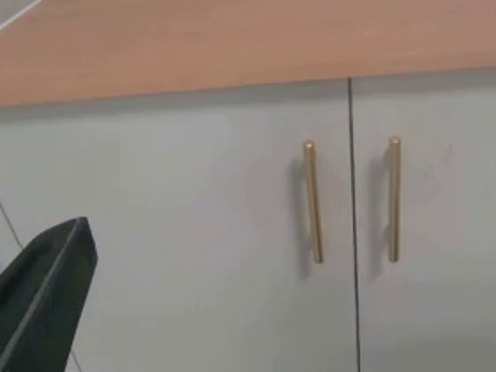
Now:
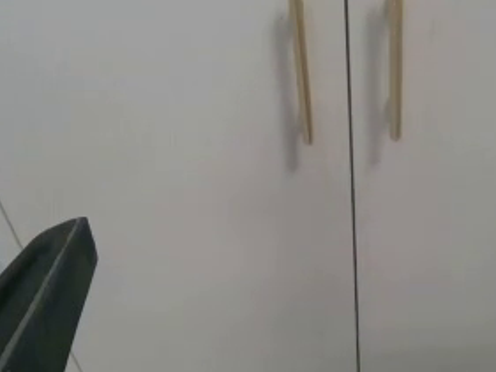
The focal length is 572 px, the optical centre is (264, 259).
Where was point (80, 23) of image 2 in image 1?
[123, 164]
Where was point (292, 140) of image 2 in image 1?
[303, 254]
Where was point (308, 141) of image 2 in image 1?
[318, 260]
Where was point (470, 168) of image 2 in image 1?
[459, 277]
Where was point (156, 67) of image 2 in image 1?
[187, 198]
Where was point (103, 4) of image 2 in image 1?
[144, 150]
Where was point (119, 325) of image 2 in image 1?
out of view
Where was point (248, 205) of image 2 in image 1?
[264, 302]
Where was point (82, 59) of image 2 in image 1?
[123, 190]
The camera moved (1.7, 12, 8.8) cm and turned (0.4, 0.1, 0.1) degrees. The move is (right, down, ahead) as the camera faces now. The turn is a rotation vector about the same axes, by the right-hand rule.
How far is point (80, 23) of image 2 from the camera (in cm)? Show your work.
In image 1: (123, 164)
Lens distortion: small
With the camera's turn undone = (123, 164) rotated by (-0.4, -0.1, -0.1) degrees = (122, 168)
Shift in y = 168 - 23 = 145 px
Pixels from centre = 168 - 259 = -91 px
Depth = (focal length * move down - pixels from centre * move ahead) / shift = (572 * 12 - (-91) * 8.8) / 145 = (6864 - (-800.8)) / 145 = 7664.8 / 145 = 52.9 cm
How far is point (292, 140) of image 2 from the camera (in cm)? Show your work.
In image 1: (303, 254)
Lens distortion: small
With the camera's turn undone = (303, 254) rotated by (-0.4, -0.1, -0.1) degrees = (302, 258)
Shift in y = 258 - 140 = 118 px
Pixels from centre = 258 - 259 = -1 px
Depth = (focal length * move down - pixels from centre * move ahead) / shift = (572 * 12 - (-1) * 8.8) / 118 = (6864 - (-8.8)) / 118 = 6872.8 / 118 = 58.2 cm
